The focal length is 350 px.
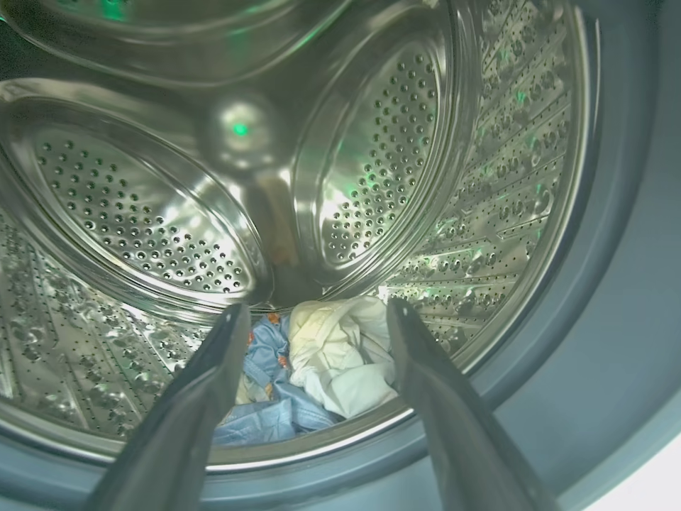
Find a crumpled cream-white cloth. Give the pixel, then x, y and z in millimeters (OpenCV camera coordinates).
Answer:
(342, 355), at (1, 95, 335)

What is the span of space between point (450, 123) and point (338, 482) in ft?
1.264

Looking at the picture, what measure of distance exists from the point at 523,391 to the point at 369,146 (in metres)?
0.321

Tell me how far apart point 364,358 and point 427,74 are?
1.037ft

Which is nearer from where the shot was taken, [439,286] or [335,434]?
[335,434]

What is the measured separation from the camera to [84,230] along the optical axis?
0.402 meters

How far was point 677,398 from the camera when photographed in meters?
0.119

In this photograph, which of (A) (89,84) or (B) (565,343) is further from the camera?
(A) (89,84)

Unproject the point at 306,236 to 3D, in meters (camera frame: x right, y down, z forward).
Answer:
(-0.047, -0.025, 0.461)

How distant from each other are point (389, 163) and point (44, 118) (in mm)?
373

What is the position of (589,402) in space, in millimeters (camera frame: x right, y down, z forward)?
(103, 61, 147)

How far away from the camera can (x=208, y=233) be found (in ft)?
1.436

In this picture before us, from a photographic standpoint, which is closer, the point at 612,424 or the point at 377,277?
the point at 612,424

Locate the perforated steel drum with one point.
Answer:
(123,213)

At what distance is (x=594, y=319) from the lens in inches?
5.87

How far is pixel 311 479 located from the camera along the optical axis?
21.9 centimetres

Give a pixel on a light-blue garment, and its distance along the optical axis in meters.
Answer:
(272, 416), 0.273 meters

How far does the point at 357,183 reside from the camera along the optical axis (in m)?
0.445

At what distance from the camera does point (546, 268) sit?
0.582 ft

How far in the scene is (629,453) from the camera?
13.1 centimetres
